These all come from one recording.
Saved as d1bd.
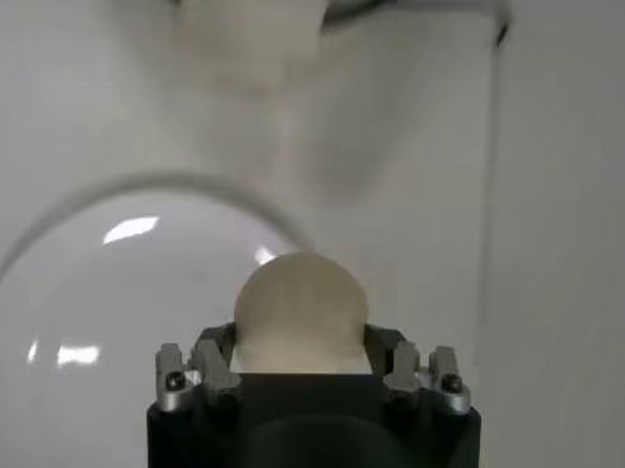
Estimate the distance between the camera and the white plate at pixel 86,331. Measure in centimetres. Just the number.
34.5

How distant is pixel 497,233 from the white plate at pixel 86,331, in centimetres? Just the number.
43.0

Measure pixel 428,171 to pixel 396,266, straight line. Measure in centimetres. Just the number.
10.8

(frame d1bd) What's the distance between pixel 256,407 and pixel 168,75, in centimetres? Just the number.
33.7

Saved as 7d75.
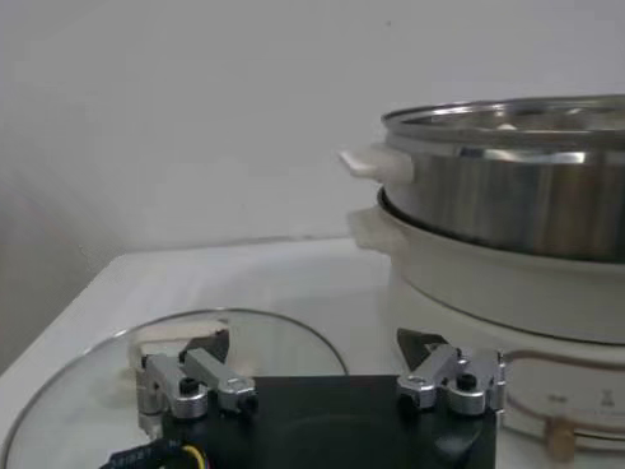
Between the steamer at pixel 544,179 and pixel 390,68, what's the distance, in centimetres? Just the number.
44.7

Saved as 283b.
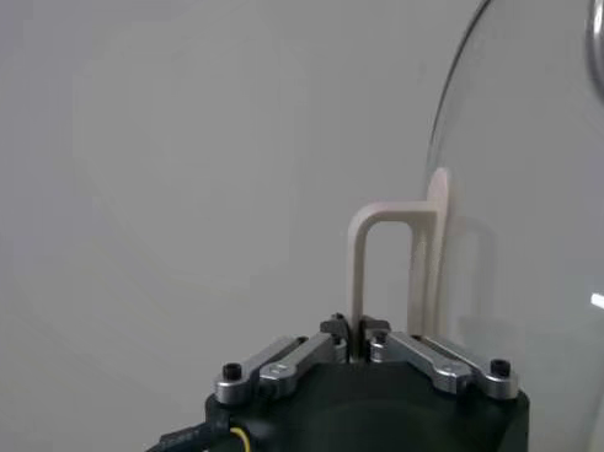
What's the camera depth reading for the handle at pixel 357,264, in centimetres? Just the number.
22.5

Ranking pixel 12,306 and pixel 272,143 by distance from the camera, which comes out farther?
pixel 12,306

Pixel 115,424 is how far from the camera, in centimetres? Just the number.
66.8

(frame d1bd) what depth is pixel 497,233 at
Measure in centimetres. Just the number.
47.7

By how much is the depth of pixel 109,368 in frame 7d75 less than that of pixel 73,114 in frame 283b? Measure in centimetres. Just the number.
19.2

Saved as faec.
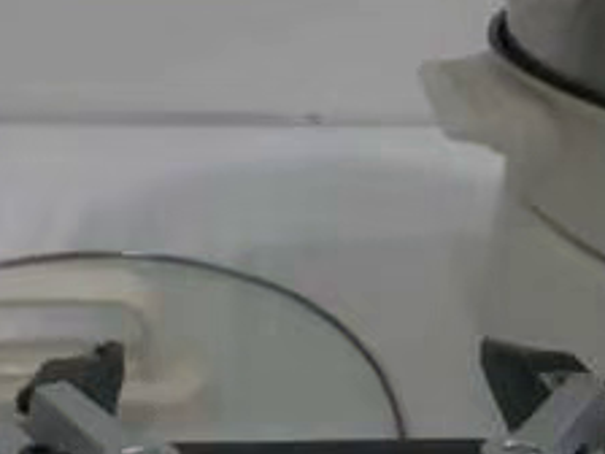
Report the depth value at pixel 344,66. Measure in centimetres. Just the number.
68.8

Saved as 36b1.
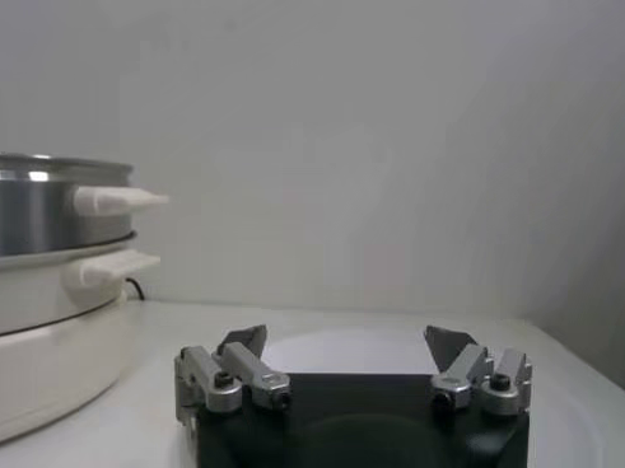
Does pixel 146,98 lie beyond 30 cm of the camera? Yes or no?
yes

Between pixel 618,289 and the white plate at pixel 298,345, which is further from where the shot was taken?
pixel 618,289

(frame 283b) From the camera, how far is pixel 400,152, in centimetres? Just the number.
51.7

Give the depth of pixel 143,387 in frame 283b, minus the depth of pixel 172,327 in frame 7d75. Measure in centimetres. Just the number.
30.4

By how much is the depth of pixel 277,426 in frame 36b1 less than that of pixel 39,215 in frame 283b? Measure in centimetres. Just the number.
50.3

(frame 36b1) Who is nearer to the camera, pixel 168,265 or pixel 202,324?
pixel 202,324

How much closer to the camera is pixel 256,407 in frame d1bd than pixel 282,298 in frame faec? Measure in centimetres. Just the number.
32.3

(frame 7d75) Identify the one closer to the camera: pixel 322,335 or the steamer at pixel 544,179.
steamer at pixel 544,179

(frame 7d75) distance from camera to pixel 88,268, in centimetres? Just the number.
71.1

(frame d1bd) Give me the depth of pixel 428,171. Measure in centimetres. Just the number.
45.6

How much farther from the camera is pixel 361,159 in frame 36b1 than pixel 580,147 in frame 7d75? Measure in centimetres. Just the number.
44.5

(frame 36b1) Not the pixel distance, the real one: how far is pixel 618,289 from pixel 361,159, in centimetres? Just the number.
48.5

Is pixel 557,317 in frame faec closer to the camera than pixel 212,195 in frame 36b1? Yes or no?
yes

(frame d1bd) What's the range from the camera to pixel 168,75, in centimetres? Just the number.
38.1

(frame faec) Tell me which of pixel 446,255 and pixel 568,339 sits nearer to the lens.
pixel 568,339

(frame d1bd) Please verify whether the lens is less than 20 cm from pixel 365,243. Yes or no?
no

